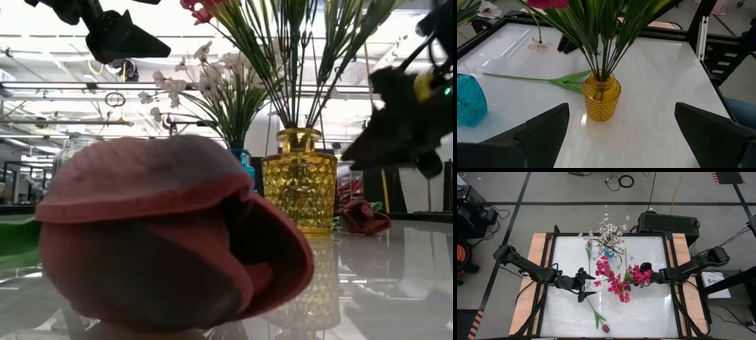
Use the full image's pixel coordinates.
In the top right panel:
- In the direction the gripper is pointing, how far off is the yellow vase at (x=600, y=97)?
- Roughly 0.156 m.
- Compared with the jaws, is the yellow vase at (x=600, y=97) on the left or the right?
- I'm going with left.
